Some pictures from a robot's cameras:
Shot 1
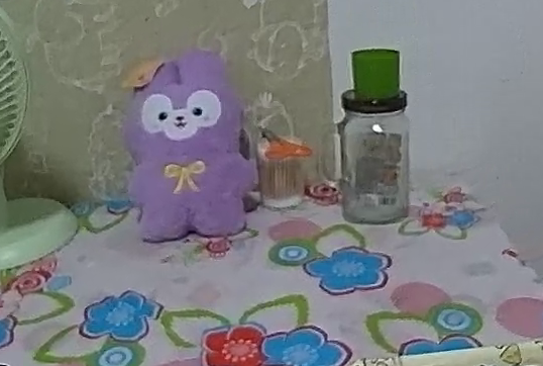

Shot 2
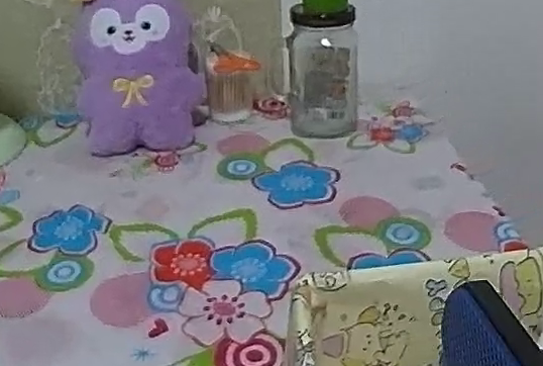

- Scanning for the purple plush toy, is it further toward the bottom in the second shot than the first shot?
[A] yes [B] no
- [B] no
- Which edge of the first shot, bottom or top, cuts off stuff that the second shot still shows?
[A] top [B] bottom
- [B] bottom
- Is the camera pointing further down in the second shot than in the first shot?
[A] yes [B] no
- [A] yes
